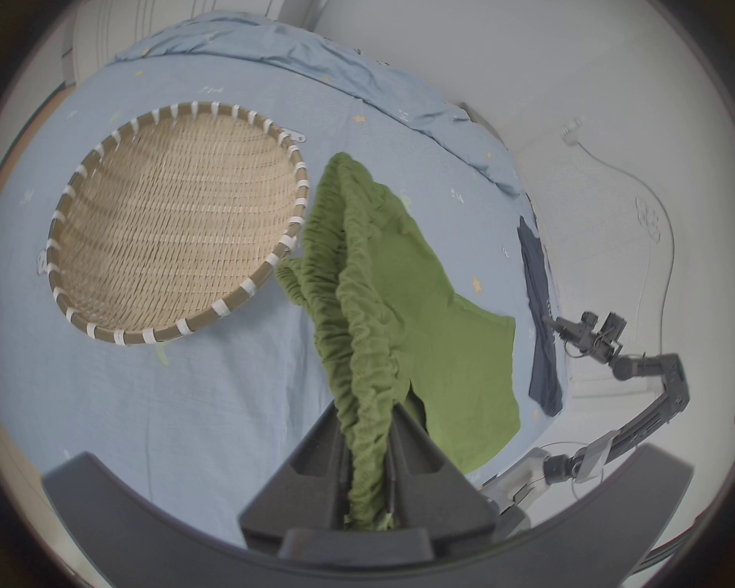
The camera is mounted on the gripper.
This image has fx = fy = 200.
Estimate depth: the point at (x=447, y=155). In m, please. Estimated at 0.526 m.
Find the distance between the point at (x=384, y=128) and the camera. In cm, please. About 40.8 cm from the camera.
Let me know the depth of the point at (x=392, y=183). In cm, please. Roughly 35.6 cm.
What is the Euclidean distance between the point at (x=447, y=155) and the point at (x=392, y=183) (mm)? It comes to 339 mm.
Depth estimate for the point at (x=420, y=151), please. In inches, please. Estimated at 17.7 in.
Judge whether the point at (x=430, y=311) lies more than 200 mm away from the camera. Yes
